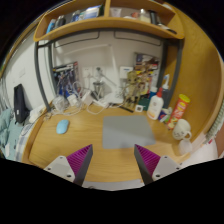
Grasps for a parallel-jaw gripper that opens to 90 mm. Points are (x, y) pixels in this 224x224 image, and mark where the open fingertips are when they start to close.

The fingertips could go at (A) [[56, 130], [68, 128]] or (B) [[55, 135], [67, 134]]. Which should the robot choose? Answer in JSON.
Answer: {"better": "A", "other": "slips"}

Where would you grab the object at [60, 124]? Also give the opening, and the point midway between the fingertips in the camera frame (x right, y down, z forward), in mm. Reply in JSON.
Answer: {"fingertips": [[55, 130], [67, 132]], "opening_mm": 84, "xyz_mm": [-284, 110, 420]}

